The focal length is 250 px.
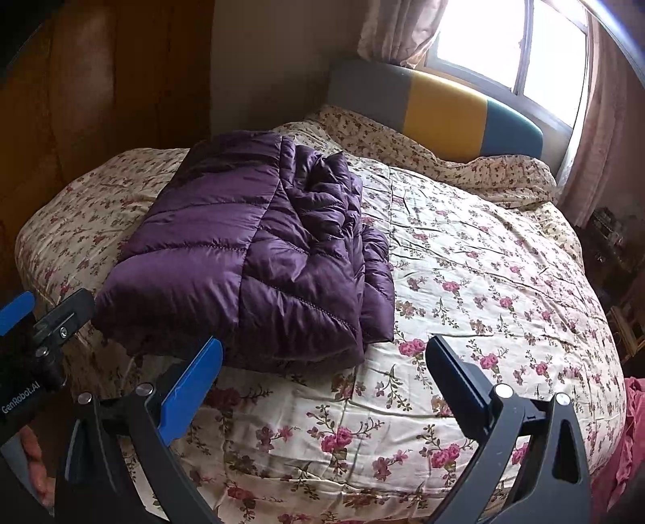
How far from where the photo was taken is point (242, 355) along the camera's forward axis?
5.95 inches

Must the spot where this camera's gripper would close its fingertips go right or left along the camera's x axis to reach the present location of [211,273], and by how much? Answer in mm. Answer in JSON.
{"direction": "left", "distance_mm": 69}

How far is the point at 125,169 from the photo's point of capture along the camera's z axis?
51.1cm

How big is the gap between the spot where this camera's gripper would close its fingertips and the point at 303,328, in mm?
18

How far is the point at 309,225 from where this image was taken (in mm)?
204

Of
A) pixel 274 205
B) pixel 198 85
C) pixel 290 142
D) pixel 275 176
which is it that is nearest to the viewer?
pixel 274 205

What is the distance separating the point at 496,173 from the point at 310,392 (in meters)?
1.212

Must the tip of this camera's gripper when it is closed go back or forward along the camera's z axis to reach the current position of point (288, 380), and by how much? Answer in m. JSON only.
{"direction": "forward", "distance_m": 0.062}

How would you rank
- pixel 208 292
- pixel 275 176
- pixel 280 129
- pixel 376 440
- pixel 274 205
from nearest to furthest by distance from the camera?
pixel 208 292, pixel 376 440, pixel 274 205, pixel 275 176, pixel 280 129

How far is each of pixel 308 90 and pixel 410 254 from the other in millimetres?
1369

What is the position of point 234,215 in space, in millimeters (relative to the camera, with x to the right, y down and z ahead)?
(-70, -44, 187)

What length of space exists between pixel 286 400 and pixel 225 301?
0.101 metres

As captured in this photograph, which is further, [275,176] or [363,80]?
[363,80]

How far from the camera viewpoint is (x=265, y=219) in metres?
0.192

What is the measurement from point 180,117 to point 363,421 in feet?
5.894

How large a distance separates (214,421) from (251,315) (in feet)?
0.346

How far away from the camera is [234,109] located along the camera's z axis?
1.403m

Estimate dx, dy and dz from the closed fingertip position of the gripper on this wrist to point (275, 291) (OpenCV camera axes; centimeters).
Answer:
(-2.9, -2.3, 1.9)

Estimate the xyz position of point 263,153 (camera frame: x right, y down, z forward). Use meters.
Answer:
(-0.066, -0.132, 0.254)

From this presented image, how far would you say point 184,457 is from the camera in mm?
129

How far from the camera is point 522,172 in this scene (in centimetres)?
82.5

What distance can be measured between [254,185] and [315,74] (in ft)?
4.563

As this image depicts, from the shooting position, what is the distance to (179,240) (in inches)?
6.25

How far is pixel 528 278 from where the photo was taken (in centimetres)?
34.1

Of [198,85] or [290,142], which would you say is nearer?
[290,142]

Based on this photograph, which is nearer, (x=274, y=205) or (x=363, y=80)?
(x=274, y=205)

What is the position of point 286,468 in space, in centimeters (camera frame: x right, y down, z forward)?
(-2.6, 14.9, 14.0)
